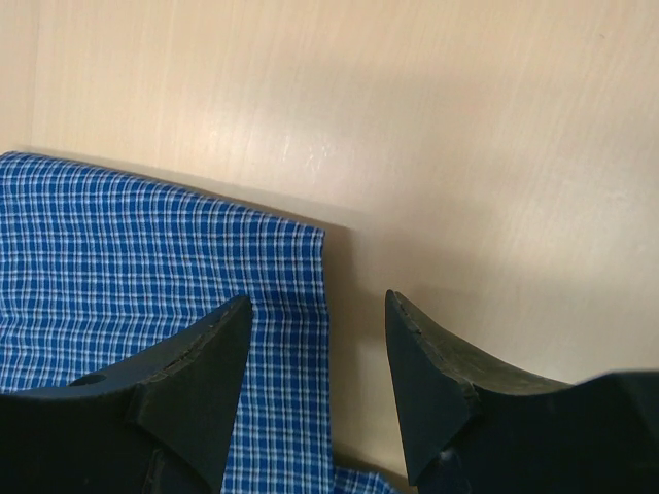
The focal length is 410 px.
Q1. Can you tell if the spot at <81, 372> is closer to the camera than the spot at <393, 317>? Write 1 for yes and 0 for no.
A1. 0

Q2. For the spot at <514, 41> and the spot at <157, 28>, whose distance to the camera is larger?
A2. the spot at <157, 28>

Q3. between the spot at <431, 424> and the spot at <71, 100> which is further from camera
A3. the spot at <71, 100>

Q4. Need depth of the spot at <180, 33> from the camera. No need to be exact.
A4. 7 in

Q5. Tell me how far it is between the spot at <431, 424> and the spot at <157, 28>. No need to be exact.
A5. 7 in

